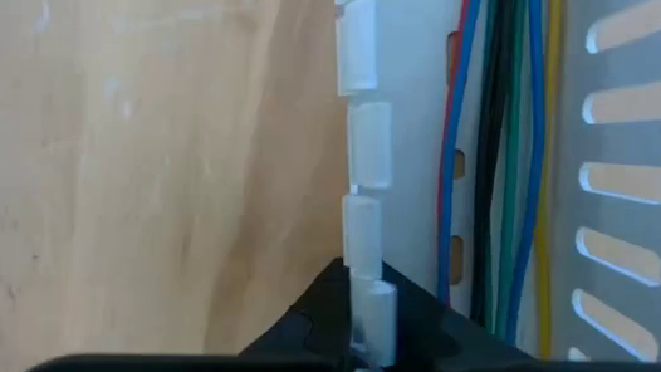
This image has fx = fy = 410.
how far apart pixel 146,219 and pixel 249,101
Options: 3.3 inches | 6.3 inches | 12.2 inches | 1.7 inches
1.7 inches

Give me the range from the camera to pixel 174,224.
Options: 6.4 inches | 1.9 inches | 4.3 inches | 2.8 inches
4.3 inches

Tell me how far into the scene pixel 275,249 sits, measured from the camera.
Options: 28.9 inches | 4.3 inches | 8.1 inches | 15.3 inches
4.3 inches

